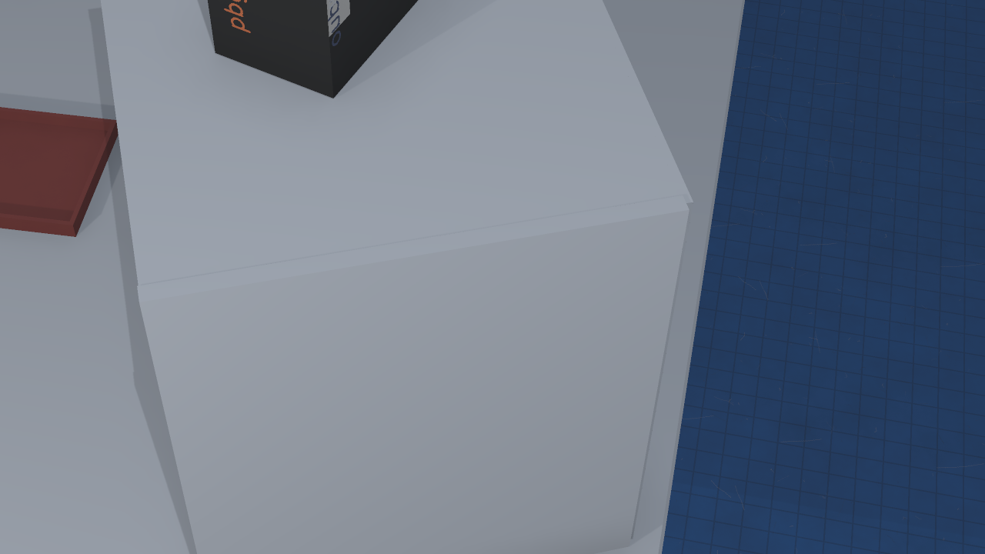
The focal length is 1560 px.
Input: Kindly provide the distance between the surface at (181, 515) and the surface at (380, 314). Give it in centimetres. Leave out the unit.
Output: 28.4
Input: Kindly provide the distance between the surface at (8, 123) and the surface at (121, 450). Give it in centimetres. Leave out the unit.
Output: 30.1
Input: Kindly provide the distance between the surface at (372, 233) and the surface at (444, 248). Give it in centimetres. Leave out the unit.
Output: 3.2
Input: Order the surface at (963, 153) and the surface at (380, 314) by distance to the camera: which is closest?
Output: surface at (380, 314)
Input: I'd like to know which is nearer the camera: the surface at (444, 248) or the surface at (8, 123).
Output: surface at (444, 248)
